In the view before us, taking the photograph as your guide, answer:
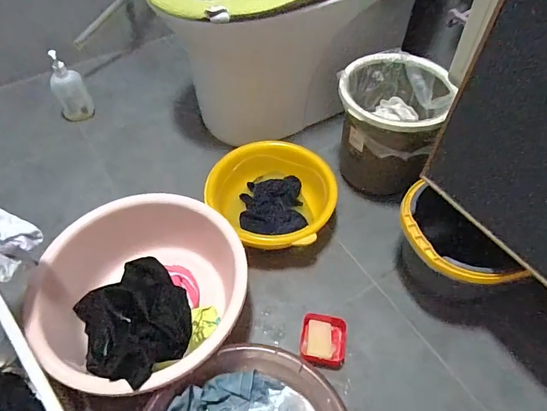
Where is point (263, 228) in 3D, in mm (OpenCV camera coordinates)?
(-25, 55, 948)

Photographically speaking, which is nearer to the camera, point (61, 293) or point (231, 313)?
point (231, 313)

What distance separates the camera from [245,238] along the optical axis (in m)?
0.858

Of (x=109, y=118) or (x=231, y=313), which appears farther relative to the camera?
(x=109, y=118)

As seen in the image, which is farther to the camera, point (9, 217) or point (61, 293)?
point (61, 293)

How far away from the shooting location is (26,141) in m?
1.212

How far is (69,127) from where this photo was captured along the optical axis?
4.181 feet

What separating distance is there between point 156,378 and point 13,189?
744 mm

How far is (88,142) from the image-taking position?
122.6cm

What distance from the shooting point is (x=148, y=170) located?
1.123 meters

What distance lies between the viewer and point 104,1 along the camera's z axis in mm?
1288

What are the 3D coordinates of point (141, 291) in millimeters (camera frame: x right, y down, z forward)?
(-262, 172, 790)

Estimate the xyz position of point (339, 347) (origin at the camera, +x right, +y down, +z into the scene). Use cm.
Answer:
(13.2, 28.1, 78.8)

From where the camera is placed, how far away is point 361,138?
35.13 inches

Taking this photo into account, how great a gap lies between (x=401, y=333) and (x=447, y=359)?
0.311 feet

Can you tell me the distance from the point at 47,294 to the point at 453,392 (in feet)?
2.586

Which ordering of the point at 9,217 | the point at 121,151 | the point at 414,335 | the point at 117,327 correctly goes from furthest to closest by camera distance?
the point at 121,151, the point at 414,335, the point at 117,327, the point at 9,217

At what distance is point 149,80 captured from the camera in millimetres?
1268

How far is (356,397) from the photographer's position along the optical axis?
2.448 feet

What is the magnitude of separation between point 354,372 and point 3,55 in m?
1.390

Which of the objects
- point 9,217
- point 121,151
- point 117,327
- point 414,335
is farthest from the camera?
point 121,151

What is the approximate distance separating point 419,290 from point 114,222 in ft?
2.218

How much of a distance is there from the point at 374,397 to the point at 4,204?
972mm
